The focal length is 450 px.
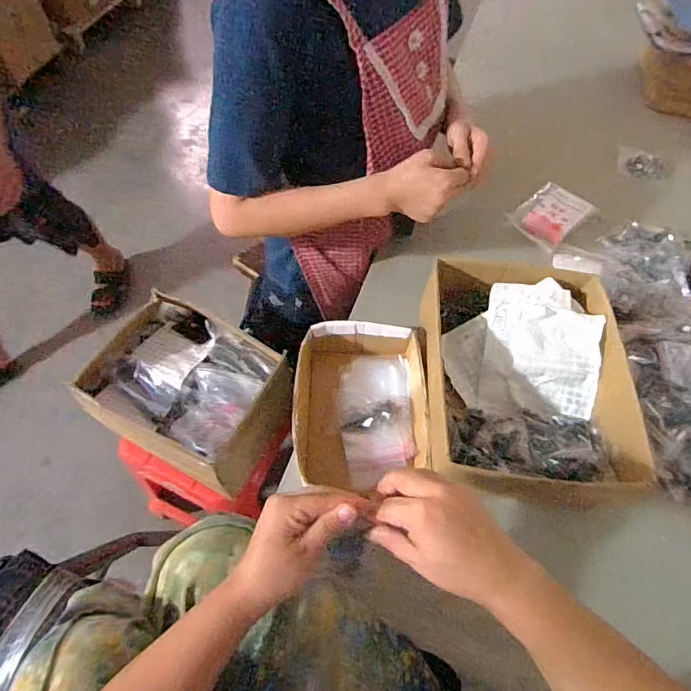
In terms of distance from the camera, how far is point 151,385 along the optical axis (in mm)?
792

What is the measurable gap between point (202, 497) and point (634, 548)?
777 millimetres

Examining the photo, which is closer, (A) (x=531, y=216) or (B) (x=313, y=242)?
(B) (x=313, y=242)

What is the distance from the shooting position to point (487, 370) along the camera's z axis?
0.68 metres

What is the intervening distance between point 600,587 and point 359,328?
473 mm

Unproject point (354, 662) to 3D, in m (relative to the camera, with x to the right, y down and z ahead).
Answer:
(0.008, 0.311, 0.438)

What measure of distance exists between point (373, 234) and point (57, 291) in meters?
1.44

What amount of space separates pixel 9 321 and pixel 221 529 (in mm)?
1547

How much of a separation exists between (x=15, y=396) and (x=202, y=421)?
1.28 meters

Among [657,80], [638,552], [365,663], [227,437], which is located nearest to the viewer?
[365,663]

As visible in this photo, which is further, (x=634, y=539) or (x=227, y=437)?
(x=227, y=437)

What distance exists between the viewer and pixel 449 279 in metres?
0.71

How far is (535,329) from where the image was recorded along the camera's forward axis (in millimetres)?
652

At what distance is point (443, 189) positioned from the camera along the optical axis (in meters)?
0.63

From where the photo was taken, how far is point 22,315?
1.59 meters

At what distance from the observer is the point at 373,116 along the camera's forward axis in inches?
24.67

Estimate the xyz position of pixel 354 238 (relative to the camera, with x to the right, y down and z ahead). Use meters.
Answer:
(0.015, -0.185, 0.779)

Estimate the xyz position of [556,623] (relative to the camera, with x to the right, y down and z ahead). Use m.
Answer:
(0.156, 0.206, 0.332)

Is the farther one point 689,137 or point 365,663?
point 689,137

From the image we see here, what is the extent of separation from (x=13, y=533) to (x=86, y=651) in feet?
4.45

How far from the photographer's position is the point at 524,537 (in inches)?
23.61

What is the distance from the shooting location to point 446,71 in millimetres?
735

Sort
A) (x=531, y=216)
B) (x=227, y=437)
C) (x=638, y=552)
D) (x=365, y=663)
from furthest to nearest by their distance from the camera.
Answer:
(x=531, y=216) > (x=227, y=437) > (x=638, y=552) > (x=365, y=663)
